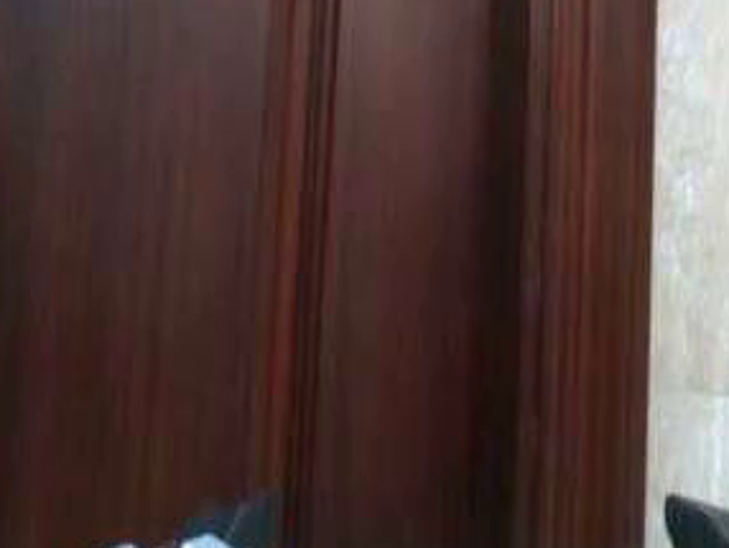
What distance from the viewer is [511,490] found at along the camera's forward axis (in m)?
0.510

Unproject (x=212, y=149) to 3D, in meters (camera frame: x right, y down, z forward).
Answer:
(-0.103, -0.065, 0.581)

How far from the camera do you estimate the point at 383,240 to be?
58.8 centimetres

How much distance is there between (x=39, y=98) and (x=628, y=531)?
17.02 inches

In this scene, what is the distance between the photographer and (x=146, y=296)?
57.1cm

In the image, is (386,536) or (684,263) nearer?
(684,263)

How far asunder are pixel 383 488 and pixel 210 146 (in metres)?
0.214

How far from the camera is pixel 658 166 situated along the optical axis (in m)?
0.506

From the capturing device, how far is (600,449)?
47.4 cm

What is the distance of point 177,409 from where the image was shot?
571mm

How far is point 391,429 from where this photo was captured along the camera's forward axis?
0.582 m

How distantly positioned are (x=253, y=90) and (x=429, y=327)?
176 mm

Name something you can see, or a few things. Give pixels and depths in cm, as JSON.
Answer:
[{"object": "door", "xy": [477, 533], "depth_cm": 55.6}]

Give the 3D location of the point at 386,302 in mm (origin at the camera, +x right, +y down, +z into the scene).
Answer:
(17, 15, 586)

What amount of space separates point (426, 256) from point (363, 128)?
82mm

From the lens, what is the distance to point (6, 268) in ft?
1.847

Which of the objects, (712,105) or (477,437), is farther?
(477,437)

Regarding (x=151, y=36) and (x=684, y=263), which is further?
(x=151, y=36)
